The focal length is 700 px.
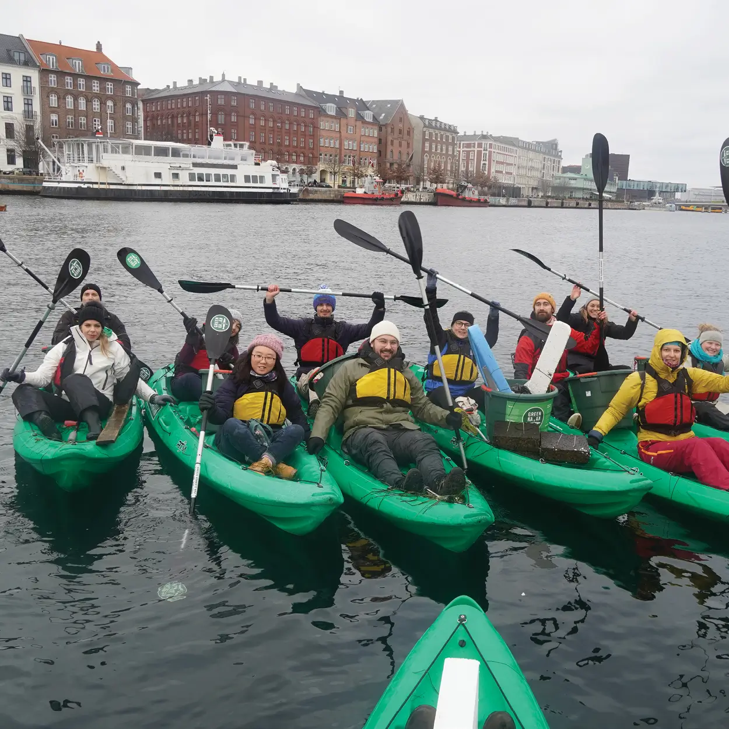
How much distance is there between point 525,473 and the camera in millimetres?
7602

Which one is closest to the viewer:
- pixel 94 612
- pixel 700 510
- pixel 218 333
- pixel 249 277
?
pixel 94 612

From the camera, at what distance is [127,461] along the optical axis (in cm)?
900

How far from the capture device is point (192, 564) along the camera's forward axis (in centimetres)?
667

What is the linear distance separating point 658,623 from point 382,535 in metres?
2.68

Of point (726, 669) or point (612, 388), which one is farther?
point (612, 388)

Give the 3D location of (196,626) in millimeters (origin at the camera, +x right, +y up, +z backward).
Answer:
(-1373, -2135, -5750)

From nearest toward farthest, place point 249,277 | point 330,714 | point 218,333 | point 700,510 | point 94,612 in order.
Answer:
point 330,714, point 94,612, point 700,510, point 218,333, point 249,277

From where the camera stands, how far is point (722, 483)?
23.0 ft

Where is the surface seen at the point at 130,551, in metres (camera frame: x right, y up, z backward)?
(-2.28, -1.82, -6.86)

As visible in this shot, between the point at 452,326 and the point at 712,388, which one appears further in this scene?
the point at 452,326

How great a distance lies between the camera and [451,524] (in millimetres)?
6250

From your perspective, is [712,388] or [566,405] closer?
[712,388]

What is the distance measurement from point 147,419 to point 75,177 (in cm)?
6029

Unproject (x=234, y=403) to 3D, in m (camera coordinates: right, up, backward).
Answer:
(-1.42, -0.42, -7.68)

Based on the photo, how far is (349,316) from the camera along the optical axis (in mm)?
20516

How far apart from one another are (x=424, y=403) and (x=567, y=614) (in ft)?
9.12

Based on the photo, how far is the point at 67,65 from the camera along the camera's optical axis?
78.8 metres

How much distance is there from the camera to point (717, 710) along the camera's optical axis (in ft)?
16.2

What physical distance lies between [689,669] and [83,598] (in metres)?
4.94

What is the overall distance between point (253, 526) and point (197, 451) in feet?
3.49

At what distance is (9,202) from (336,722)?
5893 centimetres

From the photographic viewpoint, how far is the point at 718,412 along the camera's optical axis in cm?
883
